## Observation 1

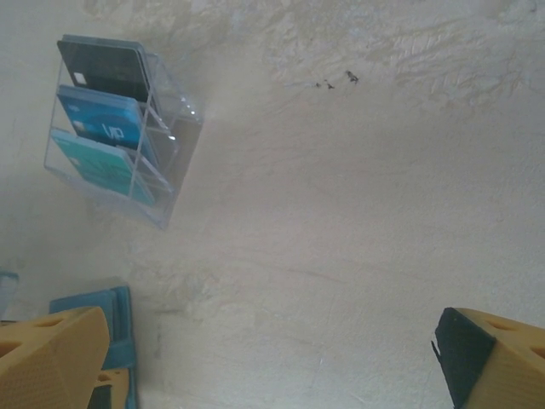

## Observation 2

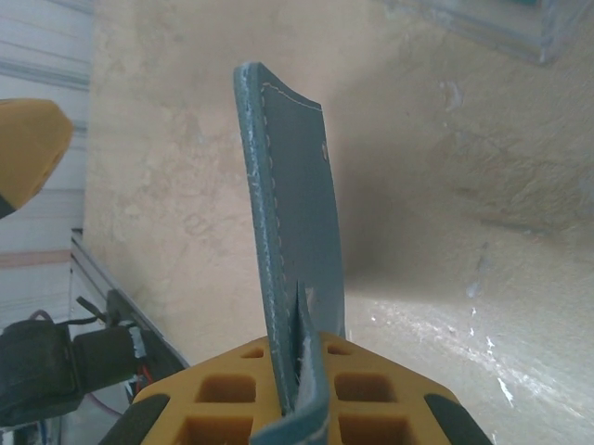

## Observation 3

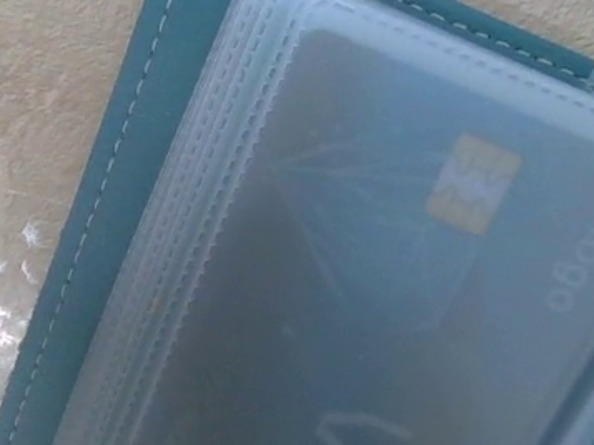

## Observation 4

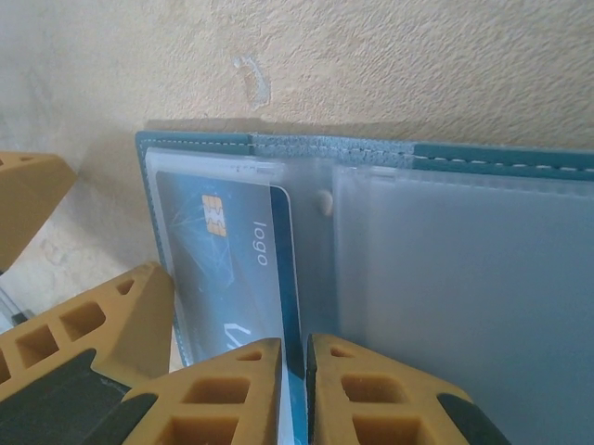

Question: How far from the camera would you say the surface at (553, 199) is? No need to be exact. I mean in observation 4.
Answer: Roughly 6 centimetres from the viewpoint.

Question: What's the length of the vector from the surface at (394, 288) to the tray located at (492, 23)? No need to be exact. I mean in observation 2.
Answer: I get 13 centimetres.

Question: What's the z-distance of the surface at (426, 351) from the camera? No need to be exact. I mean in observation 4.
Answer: 8 centimetres or so.

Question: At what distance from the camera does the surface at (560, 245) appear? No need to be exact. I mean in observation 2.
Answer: 14 centimetres or so.

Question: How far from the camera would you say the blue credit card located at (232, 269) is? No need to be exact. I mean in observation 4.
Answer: 11 centimetres from the camera.

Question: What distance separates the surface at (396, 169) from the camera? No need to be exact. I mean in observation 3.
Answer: Its depth is about 9 centimetres.

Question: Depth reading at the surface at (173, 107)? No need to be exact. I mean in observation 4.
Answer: That's 12 centimetres.

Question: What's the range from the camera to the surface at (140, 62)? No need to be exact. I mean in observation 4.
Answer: Estimated at 12 centimetres.

